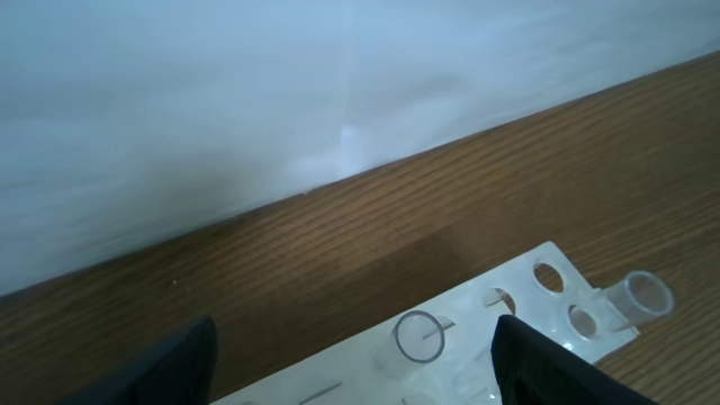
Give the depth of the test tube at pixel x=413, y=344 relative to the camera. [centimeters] Around 15.7 cm.
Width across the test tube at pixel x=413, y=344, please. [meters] Somewhere near 0.021 m.
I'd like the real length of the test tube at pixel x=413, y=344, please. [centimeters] Roughly 3.2 cm at its longest.
